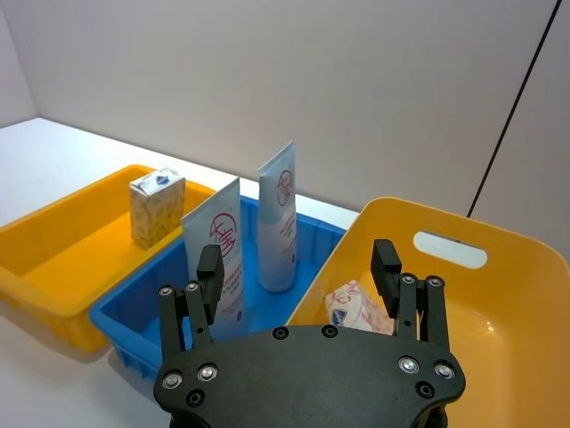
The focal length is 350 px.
As for the point at 158,18 and the point at 235,388, the farther away is the point at 158,18.
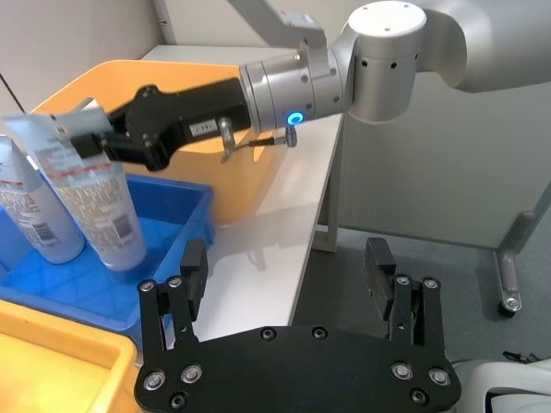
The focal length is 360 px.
As for the point at 307,361 and the point at 32,325, the farther away is the point at 32,325.
